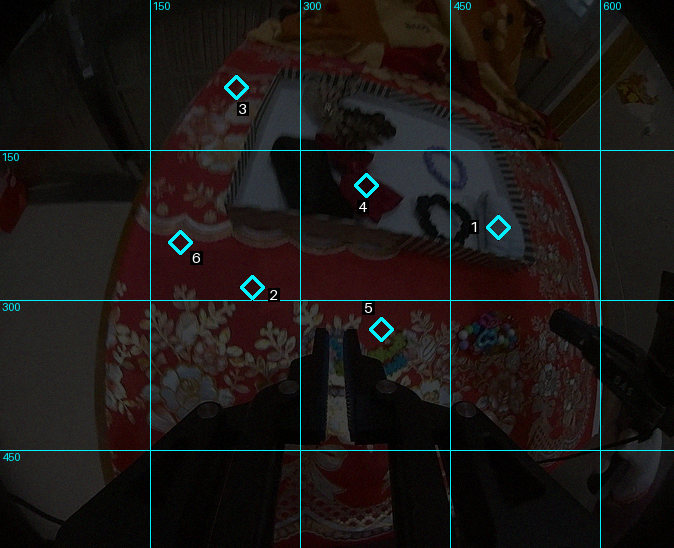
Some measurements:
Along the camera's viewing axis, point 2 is twenty centimetres out.
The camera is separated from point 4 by twenty-three centimetres.
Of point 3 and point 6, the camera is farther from point 3.
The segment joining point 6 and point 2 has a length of eight centimetres.
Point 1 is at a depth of twenty-four centimetres.
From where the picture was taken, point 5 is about twenty-two centimetres away.
